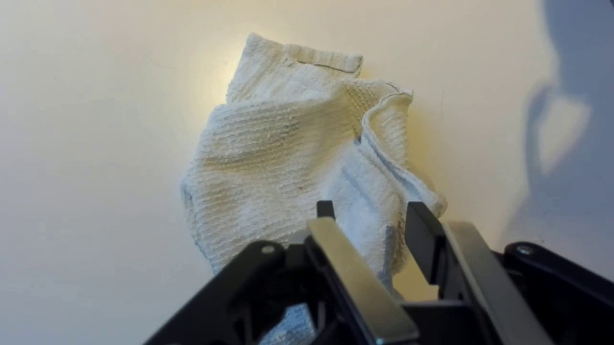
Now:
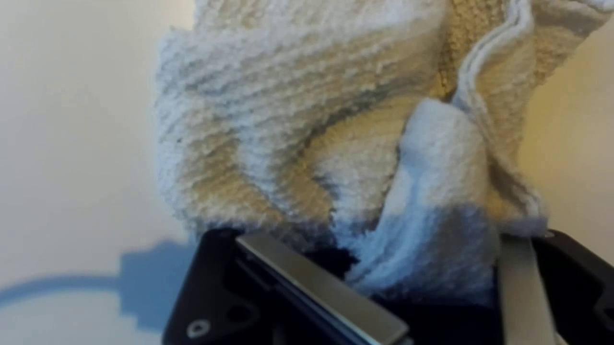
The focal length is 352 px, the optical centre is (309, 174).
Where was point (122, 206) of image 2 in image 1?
[160, 218]
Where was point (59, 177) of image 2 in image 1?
[134, 198]
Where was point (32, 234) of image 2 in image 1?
[112, 224]
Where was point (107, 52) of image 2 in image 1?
[174, 146]
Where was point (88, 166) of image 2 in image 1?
[149, 196]
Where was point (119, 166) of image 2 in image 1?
[164, 199]
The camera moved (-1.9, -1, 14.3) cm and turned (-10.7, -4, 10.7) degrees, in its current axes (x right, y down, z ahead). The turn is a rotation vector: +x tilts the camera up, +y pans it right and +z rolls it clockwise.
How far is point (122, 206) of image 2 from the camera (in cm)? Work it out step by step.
Same point in image 1: (160, 218)
Lens distortion: small
Without the rotation = (160, 218) rotated by (10.7, 4, -10.7) degrees = (194, 176)
Shift in x = 194 - 122 = 72 px
Pixels from centre = 194 - 309 = -115 px
Depth = (focal length × move right - pixels from centre × move ahead) / shift = (352 × (-1.9) - (-115) × 14.3) / 72 = (-668.8 - (-1644.5)) / 72 = 975.7 / 72 = 13.6 cm
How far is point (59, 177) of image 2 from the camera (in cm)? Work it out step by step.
Same point in image 1: (134, 198)
Lens distortion: small
Without the rotation = (134, 198) rotated by (10.7, 4, -10.7) degrees = (165, 162)
Shift in x = 165 - 59 = 106 px
Pixels from centre = 165 - 309 = -144 px
Depth = (focal length × move right - pixels from centre × move ahead) / shift = (352 × (-1.9) - (-144) × 14.3) / 106 = (-668.8 - (-2059.2)) / 106 = 1390.4 / 106 = 13.1 cm
